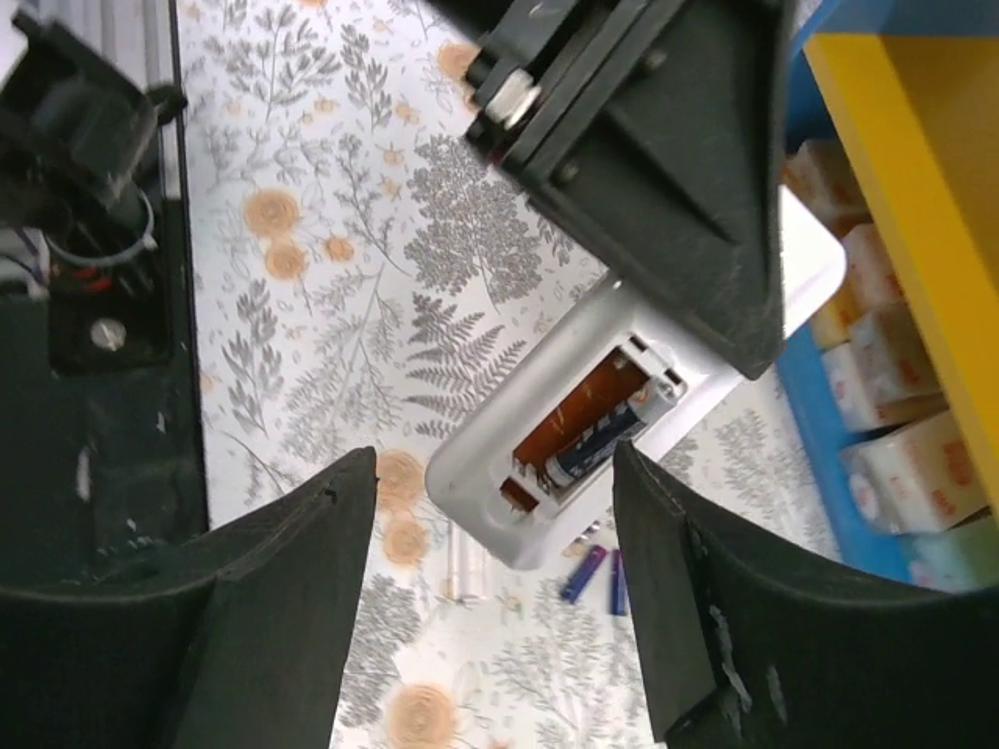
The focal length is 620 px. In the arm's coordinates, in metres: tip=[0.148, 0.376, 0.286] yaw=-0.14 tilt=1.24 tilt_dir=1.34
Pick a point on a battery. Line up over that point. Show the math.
Battery: at (650, 401)
Where the gripper would land: (470, 483)
Error right in the picture ~ 0.043 m
Error up in the picture ~ 0.018 m
Picture right, in the arm's axes = (cos(yaw), sin(yaw)) = (cos(-0.14), sin(-0.14)) = (0.990, -0.140)
Picture up, in the arm's axes = (-sin(yaw), cos(yaw)) = (0.140, 0.990)
Move = error right * picture right + error up * picture up = 0.043 * (0.990, -0.140) + 0.018 * (0.140, 0.990) = (0.045, 0.012) m
Target = tip + move = (0.148, 0.376) + (0.045, 0.012) = (0.193, 0.388) m
Distance to move = sqrt(0.045**2 + 0.012**2) = 0.047 m
Already lined up (within 0.02 m)? 0.047 >= 0.02, so no
